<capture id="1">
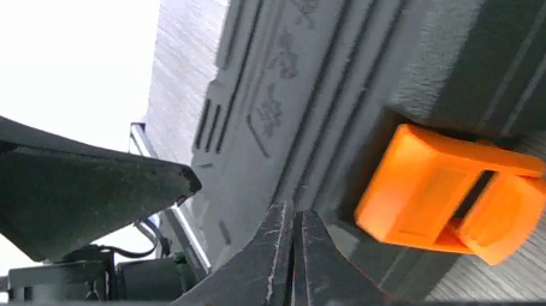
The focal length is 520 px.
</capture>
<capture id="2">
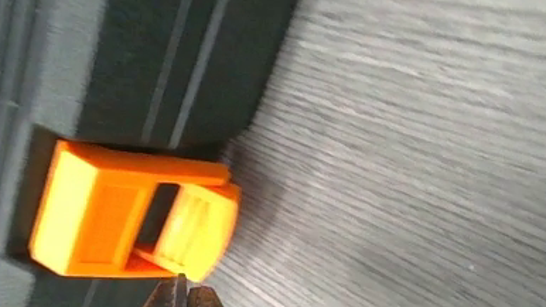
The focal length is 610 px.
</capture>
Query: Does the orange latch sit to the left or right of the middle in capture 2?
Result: left
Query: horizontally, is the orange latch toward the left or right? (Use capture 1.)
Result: right
